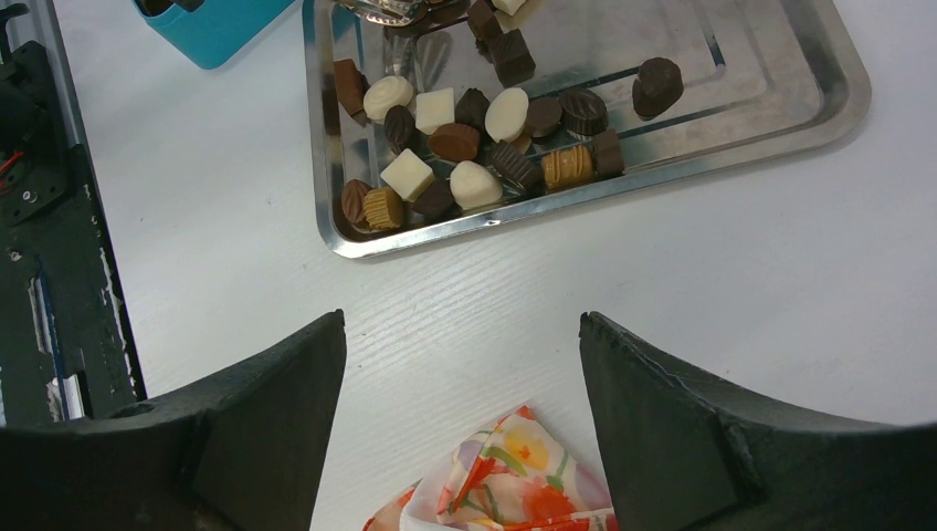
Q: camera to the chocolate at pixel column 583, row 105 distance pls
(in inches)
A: Its depth is about 12.0 inches.
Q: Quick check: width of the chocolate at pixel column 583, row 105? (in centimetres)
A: It's about 2.7 centimetres across.
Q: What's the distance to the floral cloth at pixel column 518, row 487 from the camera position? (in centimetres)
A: Roughly 25.8 centimetres.
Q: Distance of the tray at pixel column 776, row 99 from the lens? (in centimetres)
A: The tray at pixel column 776, row 99 sits about 28.9 centimetres away.
